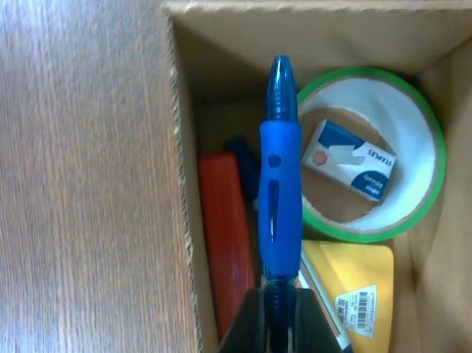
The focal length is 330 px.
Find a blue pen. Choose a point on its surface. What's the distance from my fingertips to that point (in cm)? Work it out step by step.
Where the fingertips would meet: at (281, 304), depth ≈ 9.5 cm
Blue pen: at (279, 195), depth ≈ 8.3 cm
Ahead = object depth - fingertip depth = 8.3 - 9.5 = -1.2 cm
Right of the fingertips ≈ 0.0 cm
Down from the fingertips ≈ -3.2 cm
Straight-line distance = √(ahead² + right² + down²) = √((-1.2)² + 0.0² + (-3.2)²) = 3.4 cm
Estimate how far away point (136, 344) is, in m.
0.19
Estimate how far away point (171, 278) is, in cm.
19.6
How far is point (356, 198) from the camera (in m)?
0.21
